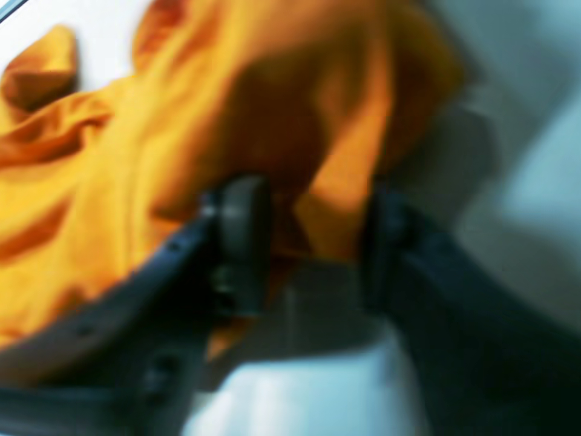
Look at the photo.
camera-nearest of the spot at (339,337) and the spot at (141,320): The spot at (141,320)
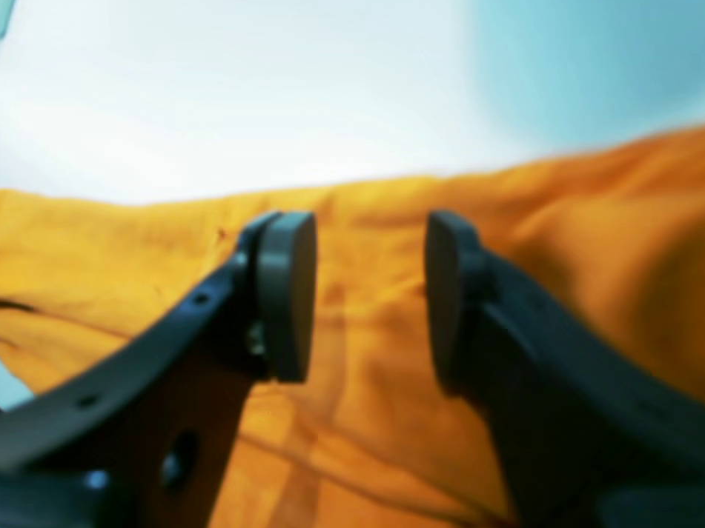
camera-nearest of the spot at (259,78) and the spot at (202,67): The spot at (259,78)
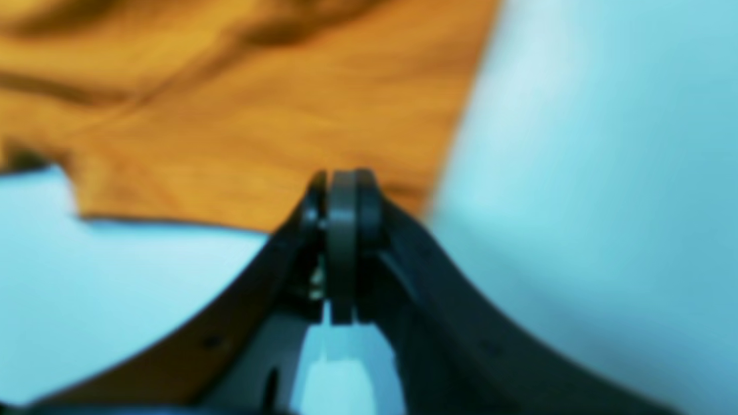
camera-nearest of the spot at (659,374) and the spot at (121,348): The spot at (659,374)
